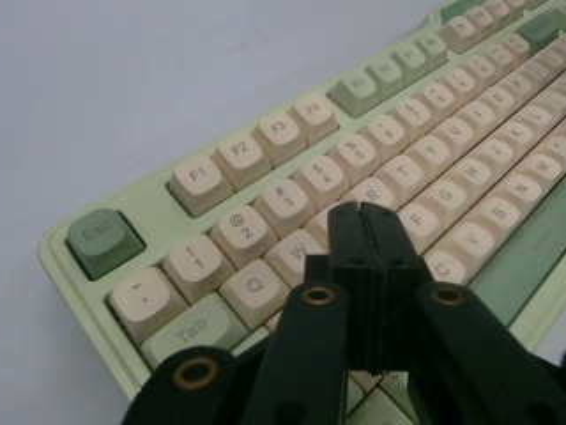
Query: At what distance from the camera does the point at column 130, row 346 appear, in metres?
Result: 0.119m
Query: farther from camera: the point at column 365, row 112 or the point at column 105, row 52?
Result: the point at column 105, row 52
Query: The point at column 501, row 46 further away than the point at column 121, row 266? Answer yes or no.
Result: yes
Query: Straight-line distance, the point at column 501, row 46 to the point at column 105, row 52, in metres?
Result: 0.237m
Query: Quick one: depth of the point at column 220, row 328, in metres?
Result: 0.117m
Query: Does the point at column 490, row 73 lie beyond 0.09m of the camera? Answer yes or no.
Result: yes
